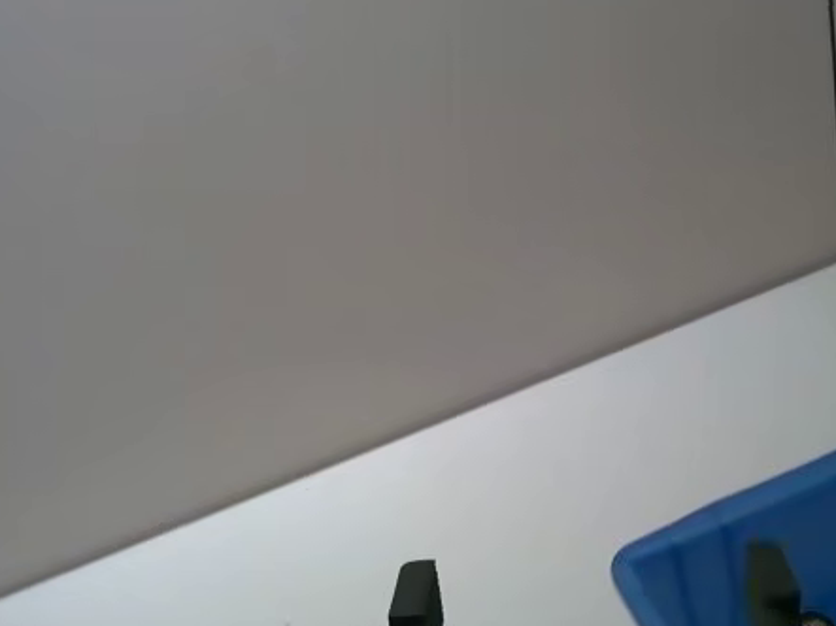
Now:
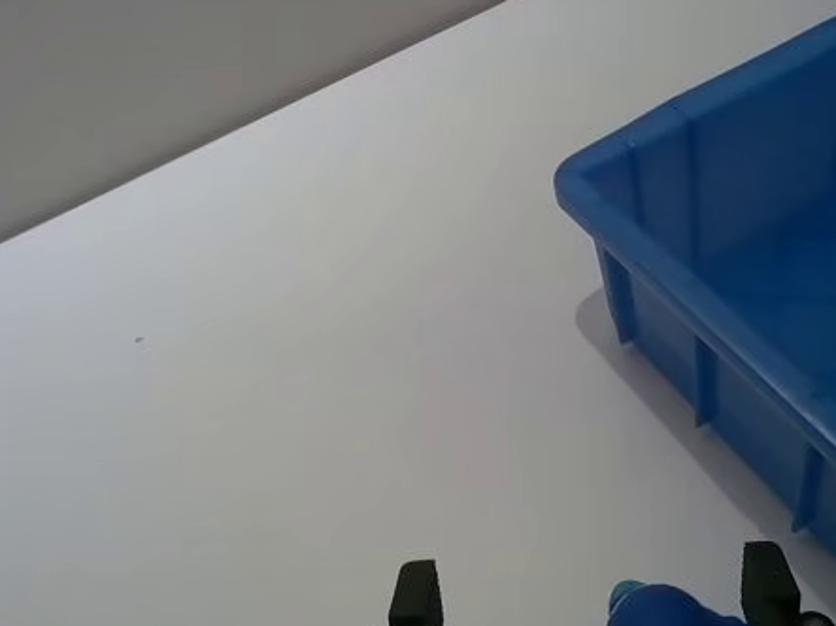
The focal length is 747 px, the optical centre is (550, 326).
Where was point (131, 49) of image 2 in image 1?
[333, 381]
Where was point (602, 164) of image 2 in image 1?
[651, 555]
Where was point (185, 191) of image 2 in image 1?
[350, 492]
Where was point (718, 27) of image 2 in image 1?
[796, 396]
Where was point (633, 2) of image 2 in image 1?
[728, 364]
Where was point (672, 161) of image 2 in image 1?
[711, 553]
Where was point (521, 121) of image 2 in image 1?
[619, 467]
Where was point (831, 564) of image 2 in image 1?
out of view
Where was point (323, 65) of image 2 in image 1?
[473, 393]
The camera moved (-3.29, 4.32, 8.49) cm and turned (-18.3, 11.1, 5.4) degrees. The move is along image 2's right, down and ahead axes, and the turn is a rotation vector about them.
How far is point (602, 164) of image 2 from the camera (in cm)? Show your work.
In image 1: (651, 555)
Lens distortion: small
Corrected for the turn = (651, 555) rotated by (18.3, -11.1, -5.4) degrees = (512, 305)
Parallax in y = 305 − 164 = 141 px
Pixels from centre = 305 − 326 = -21 px
Depth = (focal length × move down − pixels from centre × move ahead) / parallax = (747 × 4.32 − (-21) × 8.49) / 141 = (3227.04 − (-178.29)) / 141 = 3405.33 / 141 = 24.2 cm
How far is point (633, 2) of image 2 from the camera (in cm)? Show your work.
In image 1: (728, 364)
Lens distortion: small
Corrected for the turn = (728, 364) rotated by (18.3, -11.1, -5.4) degrees = (574, 112)
Parallax in y = 112 − 2 = 110 px
Pixels from centre = 112 − 326 = -214 px
Depth = (focal length × move down − pixels from centre × move ahead) / parallax = (747 × 4.32 − (-214) × 8.49) / 110 = (3227.04 − (-1816.86)) / 110 = 5043.9 / 110 = 45.9 cm
